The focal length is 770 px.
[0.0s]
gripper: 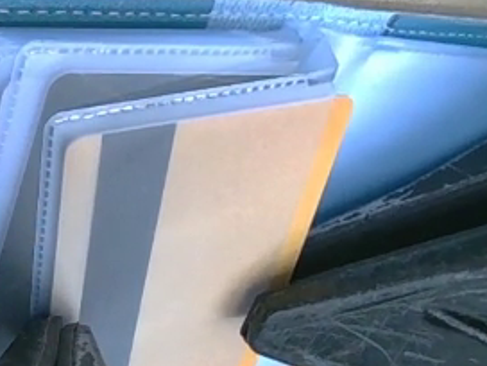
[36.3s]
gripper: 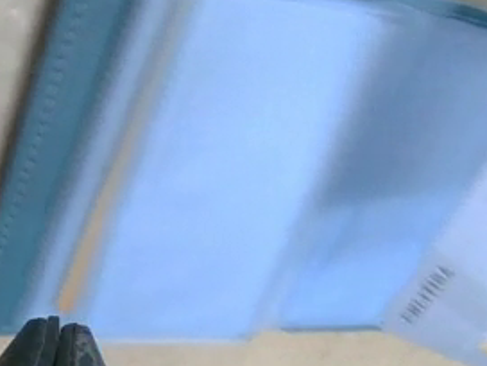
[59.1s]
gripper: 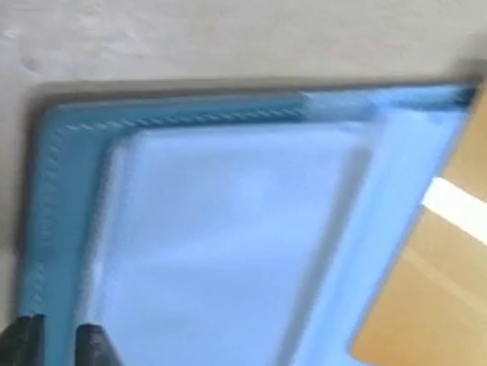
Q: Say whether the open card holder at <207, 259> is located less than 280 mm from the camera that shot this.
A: yes
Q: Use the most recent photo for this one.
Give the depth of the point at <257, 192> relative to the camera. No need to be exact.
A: 169 mm
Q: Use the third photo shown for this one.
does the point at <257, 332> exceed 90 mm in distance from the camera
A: yes
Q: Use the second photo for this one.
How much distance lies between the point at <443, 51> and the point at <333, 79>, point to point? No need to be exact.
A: 35 mm
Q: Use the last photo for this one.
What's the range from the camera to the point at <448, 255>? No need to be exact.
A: 203 mm
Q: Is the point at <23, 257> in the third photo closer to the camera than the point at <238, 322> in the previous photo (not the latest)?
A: yes
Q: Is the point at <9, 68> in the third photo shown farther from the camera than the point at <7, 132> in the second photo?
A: no
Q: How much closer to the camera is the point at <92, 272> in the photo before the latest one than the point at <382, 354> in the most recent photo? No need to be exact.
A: 35 mm
